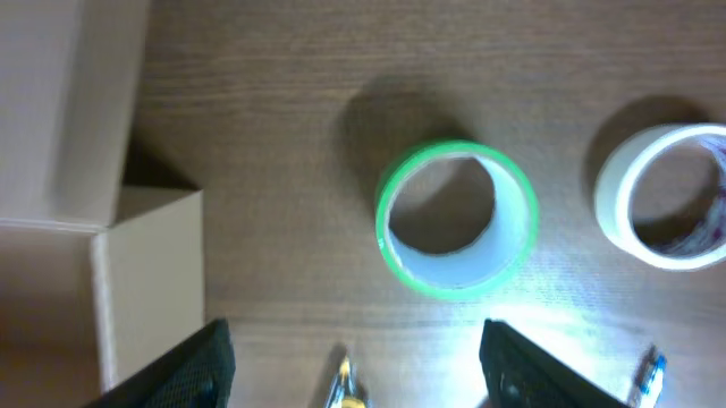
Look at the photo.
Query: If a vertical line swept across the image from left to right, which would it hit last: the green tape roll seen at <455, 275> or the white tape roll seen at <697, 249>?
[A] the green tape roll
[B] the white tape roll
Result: B
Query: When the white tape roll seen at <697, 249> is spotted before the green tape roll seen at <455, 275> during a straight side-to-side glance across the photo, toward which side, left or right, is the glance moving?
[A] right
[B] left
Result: B
